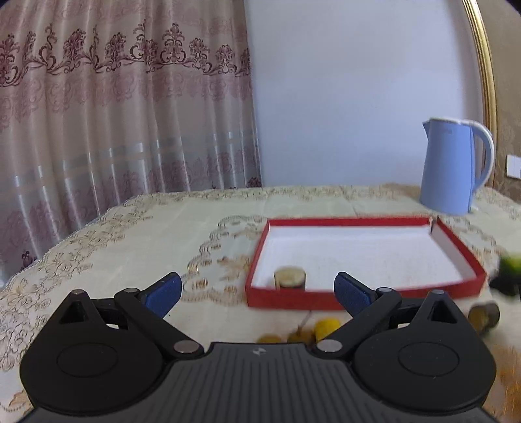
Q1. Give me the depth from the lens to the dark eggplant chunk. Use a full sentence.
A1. The depth of the dark eggplant chunk is 26.2 centimeters.

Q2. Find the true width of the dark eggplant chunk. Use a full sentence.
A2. Measured across, the dark eggplant chunk comes to 3.5 centimeters.

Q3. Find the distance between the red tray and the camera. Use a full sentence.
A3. The red tray lies at roughly 24.2 centimeters from the camera.

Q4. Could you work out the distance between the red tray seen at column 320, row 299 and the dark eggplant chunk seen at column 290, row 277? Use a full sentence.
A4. The dark eggplant chunk lies at a distance from the red tray of about 4.2 centimeters.

